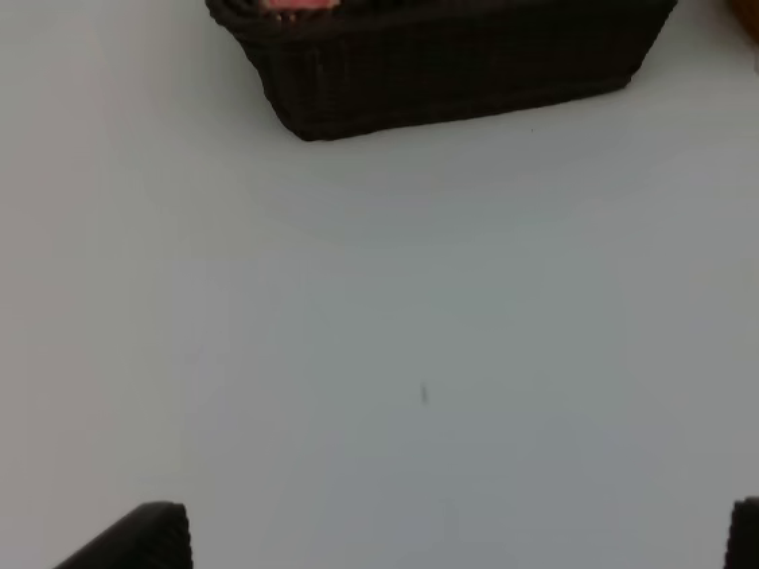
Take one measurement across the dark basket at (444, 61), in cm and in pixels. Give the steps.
True span ≈ 23.9 cm
Edges: (257, 70), (637, 70)
Span in pixels = 637 − 257 = 380 px
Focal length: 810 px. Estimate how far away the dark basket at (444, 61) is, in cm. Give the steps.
Distance = focal length × true span / span in pixels = 810 × 23.9 / 380 = 50.9 cm
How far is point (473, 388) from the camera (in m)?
0.41
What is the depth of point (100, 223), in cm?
46.6
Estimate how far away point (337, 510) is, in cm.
37.5
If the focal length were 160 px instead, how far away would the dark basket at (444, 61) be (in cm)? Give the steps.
Distance = focal length × true span / span in pixels = 160 × 23.9 / 380 = 10.1 cm
